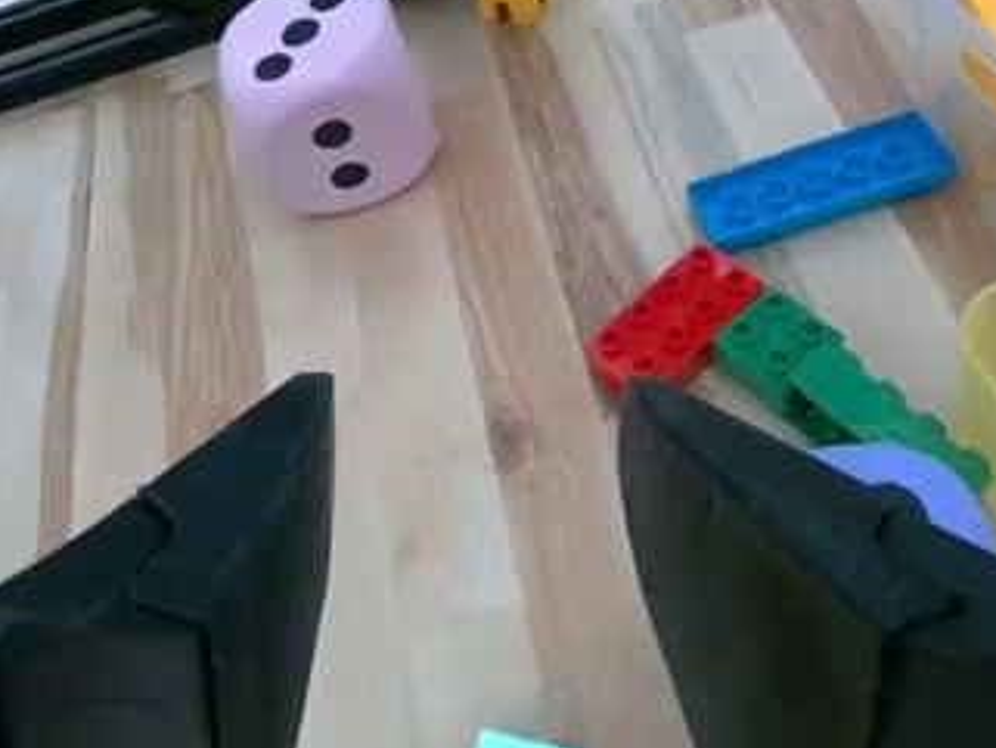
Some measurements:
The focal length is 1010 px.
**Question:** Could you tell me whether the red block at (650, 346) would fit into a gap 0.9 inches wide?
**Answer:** No.

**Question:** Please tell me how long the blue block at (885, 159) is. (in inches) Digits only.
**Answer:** 3.8

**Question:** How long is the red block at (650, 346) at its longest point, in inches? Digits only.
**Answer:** 2.6

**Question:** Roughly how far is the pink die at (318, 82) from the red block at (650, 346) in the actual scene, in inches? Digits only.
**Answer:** 6.6

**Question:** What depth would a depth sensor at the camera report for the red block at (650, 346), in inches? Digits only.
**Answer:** 14.5

